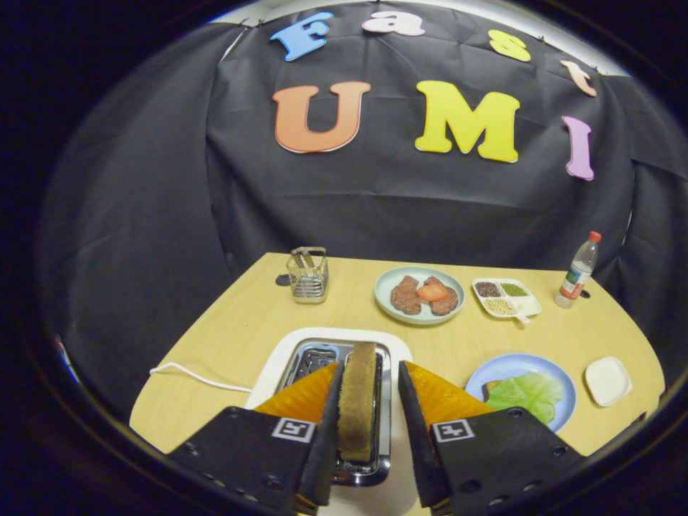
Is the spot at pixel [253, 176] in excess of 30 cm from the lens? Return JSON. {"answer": true}
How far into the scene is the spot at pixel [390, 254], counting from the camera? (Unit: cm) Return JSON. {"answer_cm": 75.7}
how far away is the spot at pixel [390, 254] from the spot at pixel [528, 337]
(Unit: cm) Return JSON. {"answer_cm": 52.2}
